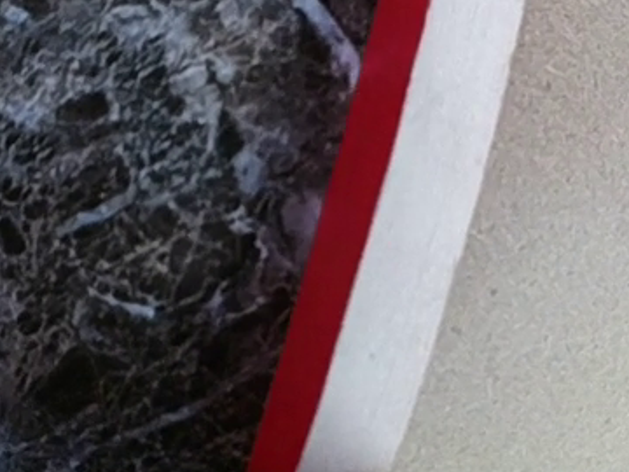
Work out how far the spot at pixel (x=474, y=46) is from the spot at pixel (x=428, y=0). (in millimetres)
9 millimetres.
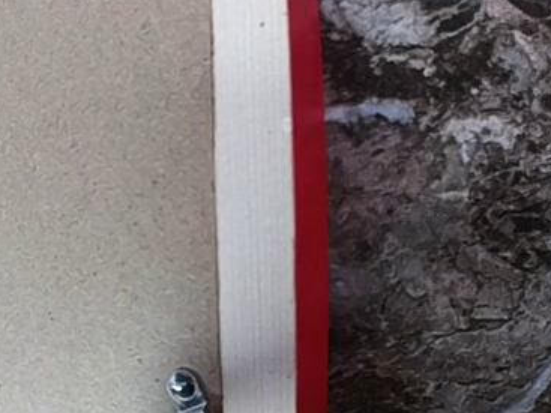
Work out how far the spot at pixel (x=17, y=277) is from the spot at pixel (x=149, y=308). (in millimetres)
46 millimetres.
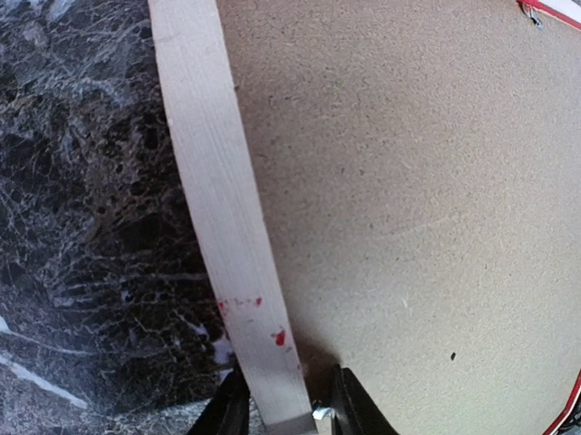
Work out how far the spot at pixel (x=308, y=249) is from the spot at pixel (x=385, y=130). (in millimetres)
45 millimetres.
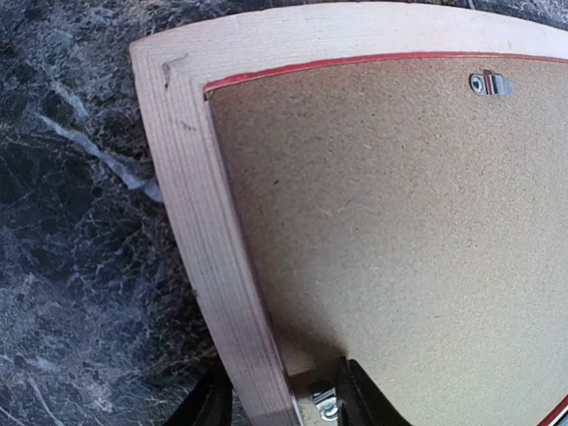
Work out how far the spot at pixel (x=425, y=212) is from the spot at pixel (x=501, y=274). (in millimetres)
55 millimetres.
